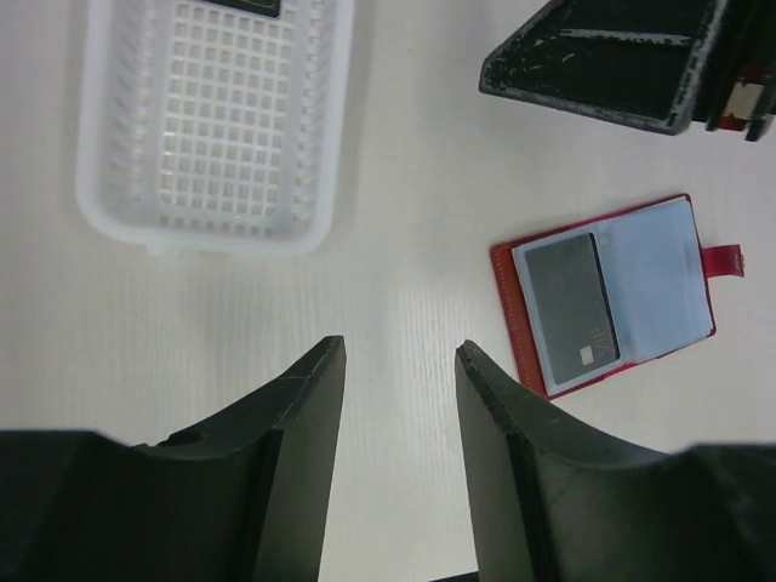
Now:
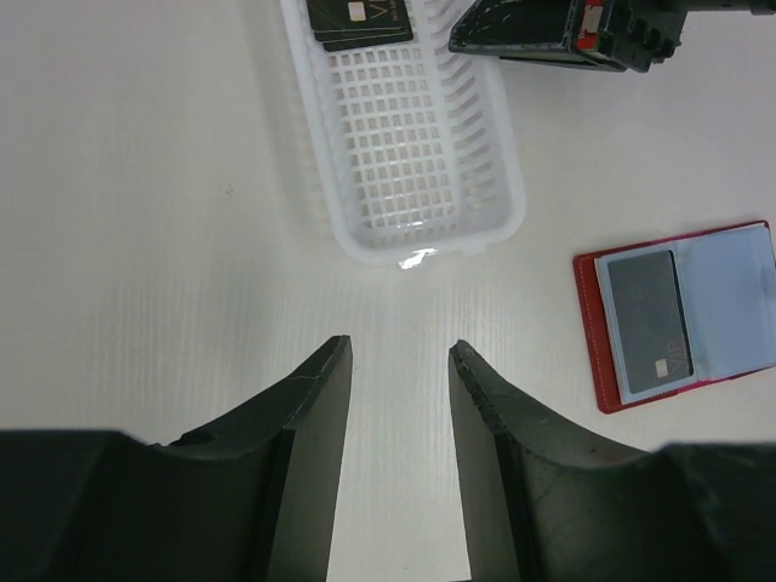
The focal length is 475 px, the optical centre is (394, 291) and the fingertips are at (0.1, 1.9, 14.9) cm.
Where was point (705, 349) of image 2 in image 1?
[630, 331]
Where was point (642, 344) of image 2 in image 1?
[565, 333]
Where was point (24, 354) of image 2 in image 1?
out of view
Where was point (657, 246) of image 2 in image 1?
[577, 230]
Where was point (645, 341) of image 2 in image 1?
[568, 329]
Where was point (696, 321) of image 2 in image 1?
[620, 304]
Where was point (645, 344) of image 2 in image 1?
[569, 333]
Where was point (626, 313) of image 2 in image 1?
[547, 302]
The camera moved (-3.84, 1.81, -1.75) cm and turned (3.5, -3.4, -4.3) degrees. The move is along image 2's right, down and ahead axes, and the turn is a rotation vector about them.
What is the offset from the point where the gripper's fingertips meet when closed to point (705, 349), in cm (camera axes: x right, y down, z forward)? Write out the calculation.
Match in image 1: (630, 331)
Lens distortion: small
With the camera's turn undone = (630, 331) rotated by (-3.5, 3.4, 4.3) degrees = (663, 382)
Parallax in x = 663 - 705 = -42 px
Pixels from centre = 663 - 394 = 269 px
Depth = (focal length × move right - pixels from centre × move ahead) / parallax = (475 × (-3.84) - 269 × (-1.75)) / (-42) = (-1824 - (-470.75)) / (-42) = -1353.25 / (-42) = 32.2 cm
Right of the camera ≈ 21.4 cm
Down from the camera ≈ 4.0 cm
Offset = (right, down, depth) - fingertips = (21.4, 4.0, 32.2) - (0.1, 1.9, 14.9) = (21.3, 2.1, 17.3) cm
Is that point where the fingertips would close? no
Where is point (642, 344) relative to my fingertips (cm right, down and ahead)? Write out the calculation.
Match in image 1: (565, 333)
Lens distortion: small
With the camera's turn undone = (565, 333) rotated by (-3.5, 3.4, 4.3) degrees = (594, 378)
Parallax in x = 594 - 642 = -48 px
Pixels from centre = 594 - 394 = 200 px
Depth = (focal length × move right - pixels from centre × move ahead) / parallax = (475 × (-3.84) - 200 × (-1.75)) / (-48) = (-1824 - (-350)) / (-48) = -1474 / (-48) = 30.7 cm
Right of the camera ≈ 16.2 cm
Down from the camera ≈ 3.5 cm
Offset = (right, down, depth) - fingertips = (16.2, 3.5, 30.7) - (0.1, 1.9, 14.9) = (16.1, 1.6, 15.8) cm
Is that point where the fingertips would close? no
